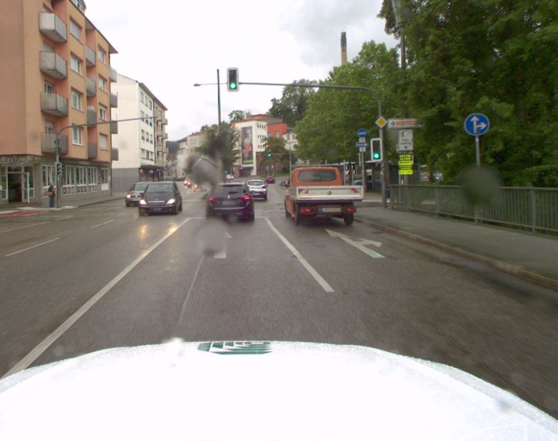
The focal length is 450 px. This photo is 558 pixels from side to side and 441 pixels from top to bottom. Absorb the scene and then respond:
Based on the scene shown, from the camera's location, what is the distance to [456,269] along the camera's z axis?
7715mm

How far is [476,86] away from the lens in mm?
18987

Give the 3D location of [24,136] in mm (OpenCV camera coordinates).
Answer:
(-16823, -5391, 27163)

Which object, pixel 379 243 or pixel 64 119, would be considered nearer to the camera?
pixel 379 243

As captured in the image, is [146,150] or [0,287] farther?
[146,150]

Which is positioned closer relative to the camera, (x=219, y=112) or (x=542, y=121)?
(x=542, y=121)

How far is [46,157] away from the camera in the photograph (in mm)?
30703

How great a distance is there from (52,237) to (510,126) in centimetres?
1502

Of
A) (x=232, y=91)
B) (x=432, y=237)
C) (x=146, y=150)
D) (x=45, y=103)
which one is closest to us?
(x=432, y=237)

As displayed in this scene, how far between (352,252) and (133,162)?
2382 inches

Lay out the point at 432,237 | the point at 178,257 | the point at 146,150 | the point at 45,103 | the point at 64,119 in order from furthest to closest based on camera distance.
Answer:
the point at 146,150 → the point at 64,119 → the point at 45,103 → the point at 432,237 → the point at 178,257

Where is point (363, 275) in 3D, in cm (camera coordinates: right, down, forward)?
(121, 79, 703)

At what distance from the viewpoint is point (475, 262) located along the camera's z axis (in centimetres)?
816

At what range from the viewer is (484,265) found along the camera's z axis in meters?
7.93

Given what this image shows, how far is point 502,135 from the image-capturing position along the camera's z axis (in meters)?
15.7

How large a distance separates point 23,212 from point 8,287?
23.3m

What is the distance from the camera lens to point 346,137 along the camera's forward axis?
136 feet

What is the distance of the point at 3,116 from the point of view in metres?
26.9

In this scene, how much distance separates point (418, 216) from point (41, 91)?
27246 millimetres

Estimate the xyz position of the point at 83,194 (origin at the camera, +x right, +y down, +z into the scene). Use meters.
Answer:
(-18.12, -2.36, 39.25)

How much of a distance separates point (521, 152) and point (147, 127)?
6257cm

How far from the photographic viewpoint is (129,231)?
13282 mm

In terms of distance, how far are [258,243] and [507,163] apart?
38.3 ft
